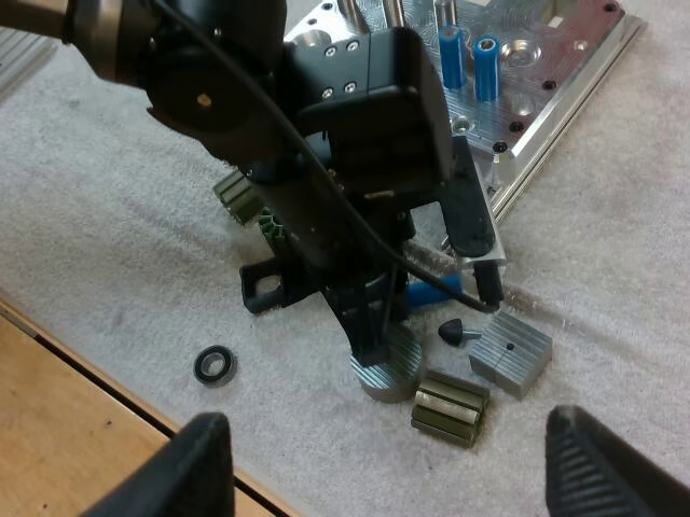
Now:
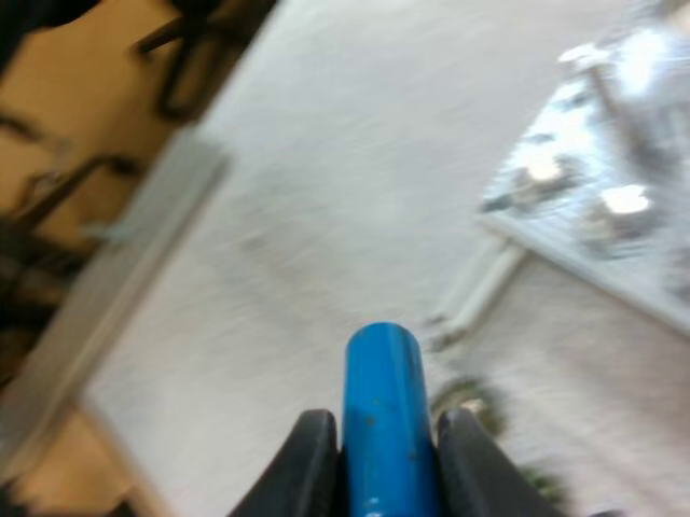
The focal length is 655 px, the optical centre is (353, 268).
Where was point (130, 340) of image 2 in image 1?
out of view
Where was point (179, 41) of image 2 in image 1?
out of view
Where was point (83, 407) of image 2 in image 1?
out of view
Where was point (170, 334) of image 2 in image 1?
out of view
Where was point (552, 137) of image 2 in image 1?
[317, 21]
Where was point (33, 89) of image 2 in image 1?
out of view
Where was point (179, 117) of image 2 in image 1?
out of view
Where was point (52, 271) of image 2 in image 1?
out of view
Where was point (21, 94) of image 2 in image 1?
out of view
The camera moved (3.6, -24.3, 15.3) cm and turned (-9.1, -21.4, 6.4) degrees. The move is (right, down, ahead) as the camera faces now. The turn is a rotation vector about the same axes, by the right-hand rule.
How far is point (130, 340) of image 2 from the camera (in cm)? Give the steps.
In image 1: out of view, so can't triangulate
Estimated depth ≈ 61.4 cm
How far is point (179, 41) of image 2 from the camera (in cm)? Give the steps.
In image 1: out of view, so can't triangulate
Estimated depth ≈ 180.7 cm
